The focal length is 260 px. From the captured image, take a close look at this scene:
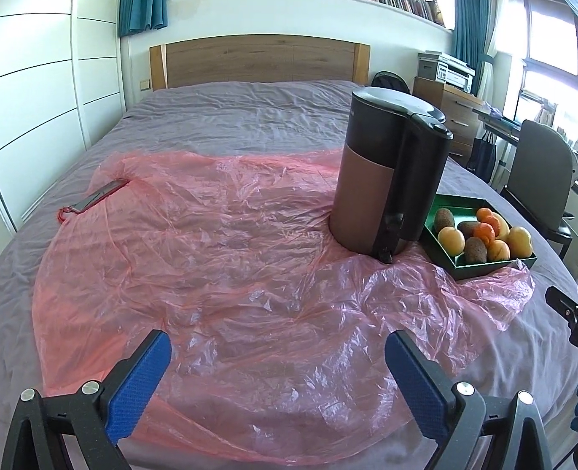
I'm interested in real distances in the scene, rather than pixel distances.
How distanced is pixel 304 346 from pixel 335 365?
38 millimetres

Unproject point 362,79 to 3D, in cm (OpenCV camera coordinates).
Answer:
(54.8, -115.0, 161.5)

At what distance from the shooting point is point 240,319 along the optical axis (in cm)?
27.1

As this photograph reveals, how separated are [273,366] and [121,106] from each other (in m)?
2.066

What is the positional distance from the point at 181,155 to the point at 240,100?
90.3 centimetres

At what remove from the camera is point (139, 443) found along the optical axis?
141 millimetres

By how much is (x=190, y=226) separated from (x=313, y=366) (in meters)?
0.281

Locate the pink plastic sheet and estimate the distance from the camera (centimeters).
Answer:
(232, 269), 33.1 centimeters

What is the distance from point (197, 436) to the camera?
0.524 feet

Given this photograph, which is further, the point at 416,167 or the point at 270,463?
the point at 416,167

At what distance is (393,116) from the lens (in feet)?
0.837

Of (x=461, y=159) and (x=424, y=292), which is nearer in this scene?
(x=424, y=292)

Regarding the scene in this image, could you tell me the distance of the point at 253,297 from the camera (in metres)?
0.297

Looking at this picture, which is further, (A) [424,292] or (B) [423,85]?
(B) [423,85]

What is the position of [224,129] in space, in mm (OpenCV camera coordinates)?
(-222, -378, 846)

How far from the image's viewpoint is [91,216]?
16.06 inches

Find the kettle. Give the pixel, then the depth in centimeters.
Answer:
(388,172), 30.2 centimeters

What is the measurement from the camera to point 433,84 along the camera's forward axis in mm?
1470

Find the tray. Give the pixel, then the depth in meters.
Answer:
[489,269], 0.337 meters

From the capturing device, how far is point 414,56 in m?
1.548
